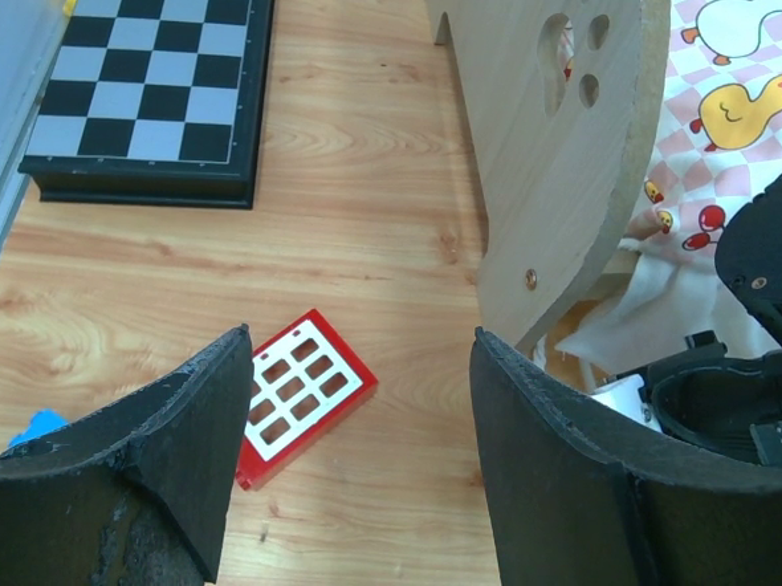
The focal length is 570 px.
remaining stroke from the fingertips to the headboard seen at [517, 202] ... 16.2 centimetres
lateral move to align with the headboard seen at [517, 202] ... right: 8.9 centimetres
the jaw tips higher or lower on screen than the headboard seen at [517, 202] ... lower
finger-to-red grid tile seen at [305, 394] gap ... 20.5 centimetres
